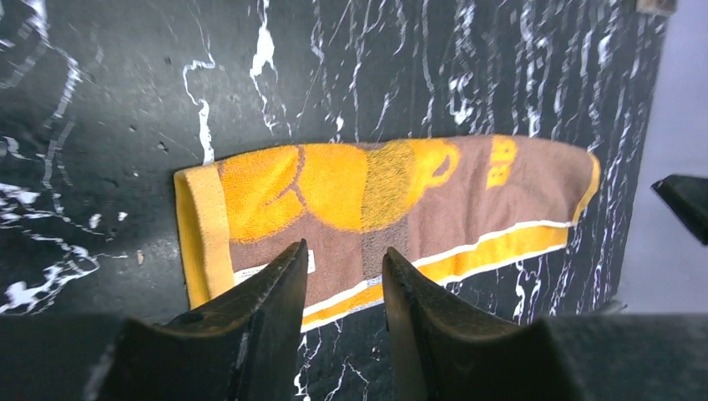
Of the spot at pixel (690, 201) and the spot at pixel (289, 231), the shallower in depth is the spot at pixel (289, 231).
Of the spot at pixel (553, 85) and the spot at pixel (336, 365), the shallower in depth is the spot at pixel (336, 365).
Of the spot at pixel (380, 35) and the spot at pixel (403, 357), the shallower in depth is the spot at pixel (403, 357).
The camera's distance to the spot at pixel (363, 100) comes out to 259 mm.
